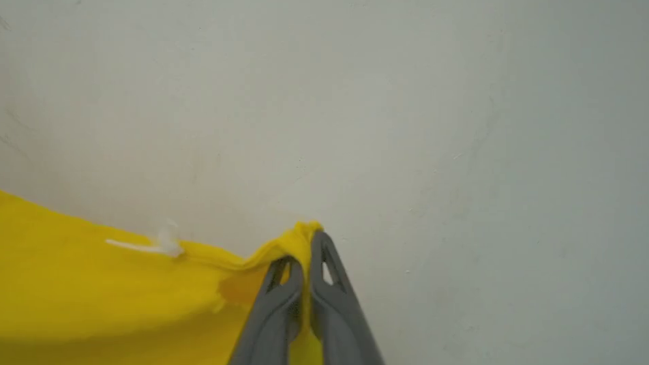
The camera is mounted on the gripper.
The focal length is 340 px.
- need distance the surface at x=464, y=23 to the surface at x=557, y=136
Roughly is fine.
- The distance is about 120 millimetres.
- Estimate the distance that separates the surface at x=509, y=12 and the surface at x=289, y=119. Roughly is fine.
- Straight line: 188 millimetres.
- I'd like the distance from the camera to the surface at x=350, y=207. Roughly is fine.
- Around 293 millimetres.
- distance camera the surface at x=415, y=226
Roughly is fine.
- Looks like 299 millimetres.
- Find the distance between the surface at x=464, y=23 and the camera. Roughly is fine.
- I'd say 258 millimetres.
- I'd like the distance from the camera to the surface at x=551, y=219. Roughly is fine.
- Estimated at 300 millimetres.
